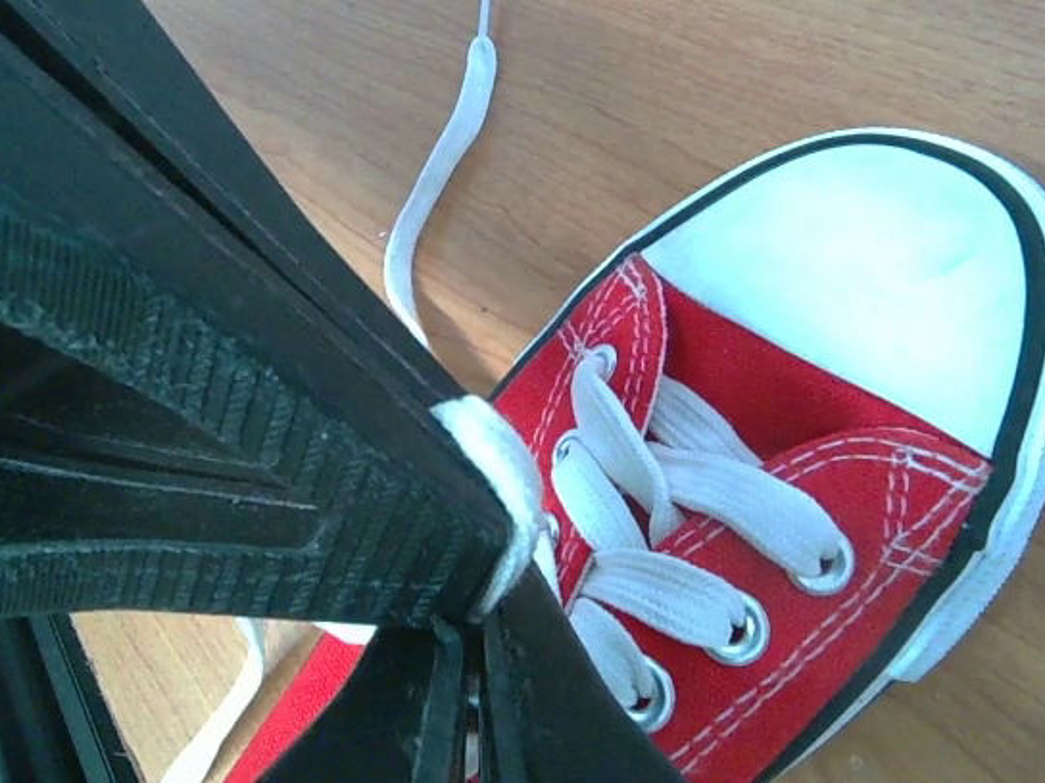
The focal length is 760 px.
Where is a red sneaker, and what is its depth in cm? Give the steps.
Position in the image: (794, 417)
Opposite edges: (673, 209), (960, 636)
Apparent size = √((960 - 673)² + (636 - 209)²) = 514 px
Physical size ≈ 8.5 cm
Depth = focal length · physical size / apparent size = 760 · 8.5 / 514 = 12.6 cm
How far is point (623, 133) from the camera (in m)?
0.206
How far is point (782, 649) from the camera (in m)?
0.102
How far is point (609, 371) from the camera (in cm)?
13.6
